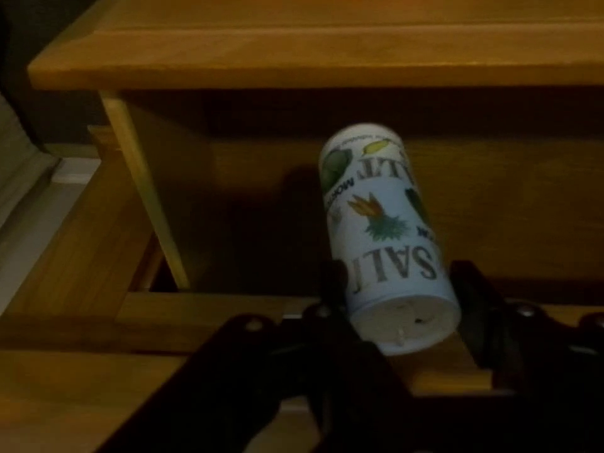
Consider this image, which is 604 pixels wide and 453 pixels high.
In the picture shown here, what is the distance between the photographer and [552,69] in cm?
19.2

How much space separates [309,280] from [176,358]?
0.964 feet

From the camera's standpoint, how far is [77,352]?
247mm

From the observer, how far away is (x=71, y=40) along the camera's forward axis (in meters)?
0.219

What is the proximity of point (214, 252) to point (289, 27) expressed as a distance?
23.7cm

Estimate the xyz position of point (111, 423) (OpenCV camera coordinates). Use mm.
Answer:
(-85, 88, 209)

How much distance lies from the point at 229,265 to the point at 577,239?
0.341m

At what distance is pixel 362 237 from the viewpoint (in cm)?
16.4

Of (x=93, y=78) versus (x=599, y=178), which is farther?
(x=599, y=178)

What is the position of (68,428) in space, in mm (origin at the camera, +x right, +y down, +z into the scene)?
(-106, 92, 212)

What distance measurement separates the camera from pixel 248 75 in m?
0.203

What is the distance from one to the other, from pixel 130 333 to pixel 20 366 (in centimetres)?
6.3

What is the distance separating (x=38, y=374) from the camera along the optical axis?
22.2cm

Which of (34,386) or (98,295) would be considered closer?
(34,386)

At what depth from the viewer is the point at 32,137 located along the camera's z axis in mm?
1107

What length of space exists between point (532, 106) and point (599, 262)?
8.31 inches

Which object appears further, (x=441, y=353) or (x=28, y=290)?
(x=28, y=290)

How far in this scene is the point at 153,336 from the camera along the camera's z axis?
27.1 centimetres

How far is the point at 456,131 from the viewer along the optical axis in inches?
14.72

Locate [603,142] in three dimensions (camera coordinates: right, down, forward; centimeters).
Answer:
(24.5, -6.8, 37.0)

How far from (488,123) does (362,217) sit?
248 millimetres
